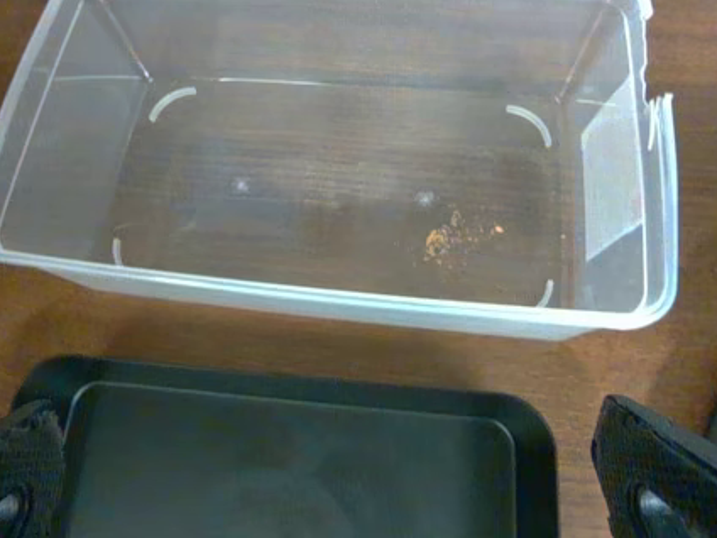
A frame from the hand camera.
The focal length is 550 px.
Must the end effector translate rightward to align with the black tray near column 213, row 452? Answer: no
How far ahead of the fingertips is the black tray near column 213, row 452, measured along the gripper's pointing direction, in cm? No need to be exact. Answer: 15 cm
